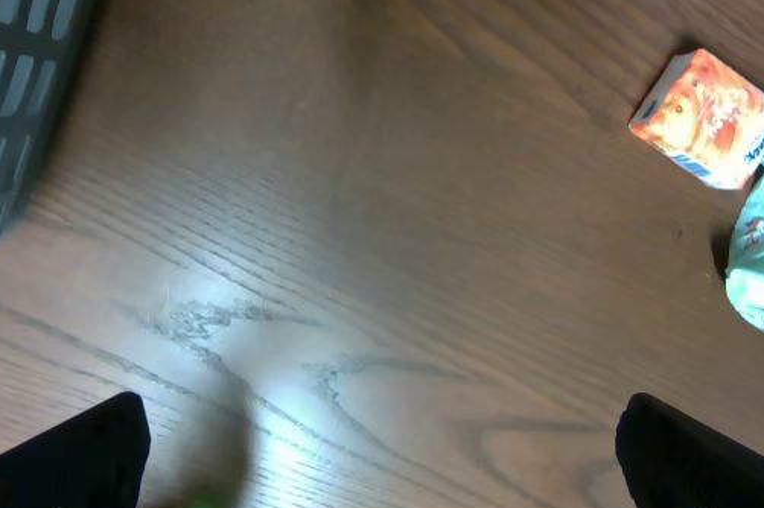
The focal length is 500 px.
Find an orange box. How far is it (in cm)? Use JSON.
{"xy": [709, 120], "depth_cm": 27.9}
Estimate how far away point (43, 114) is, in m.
0.24
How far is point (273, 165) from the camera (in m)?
0.28
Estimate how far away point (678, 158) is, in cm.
29.6
